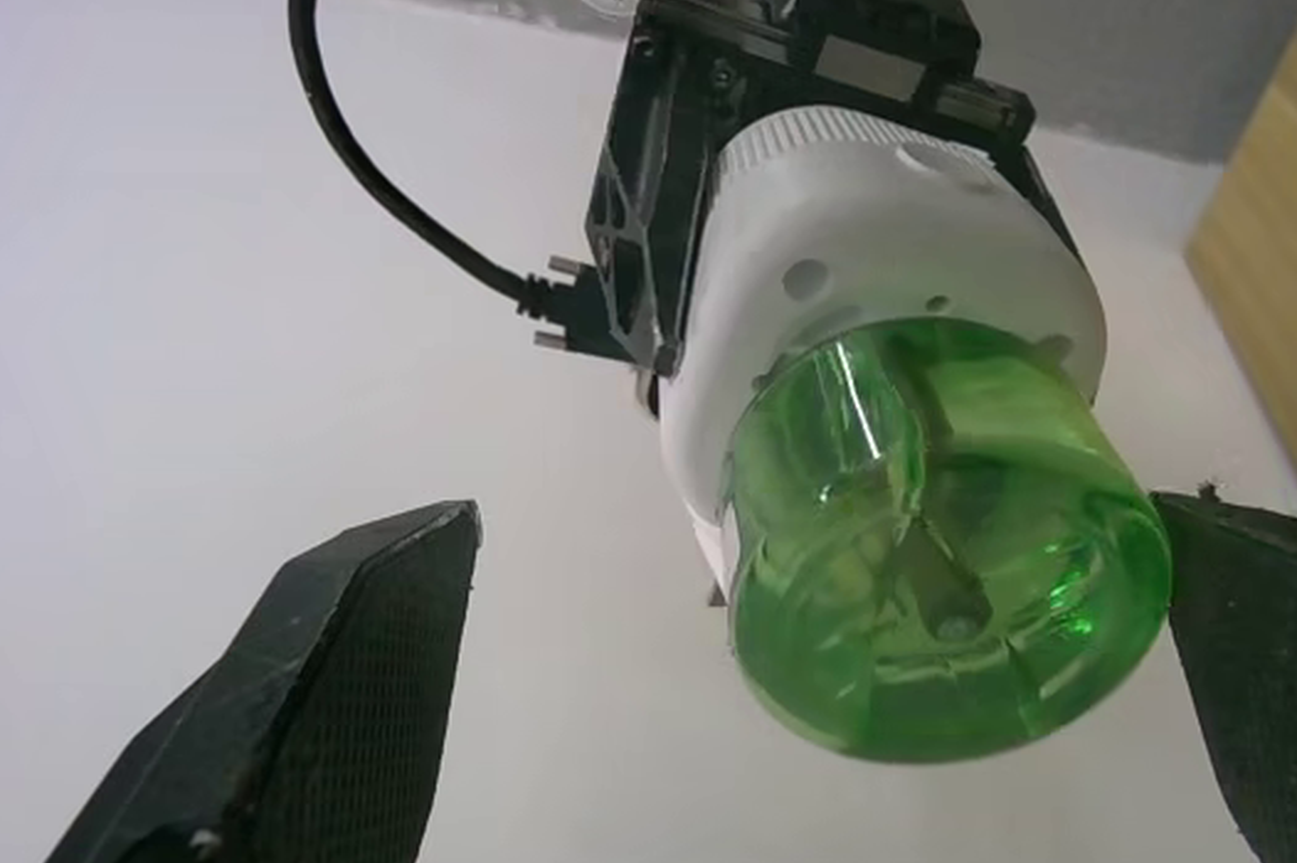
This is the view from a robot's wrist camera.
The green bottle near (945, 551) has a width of 4 cm.
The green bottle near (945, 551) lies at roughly 10 cm from the camera.
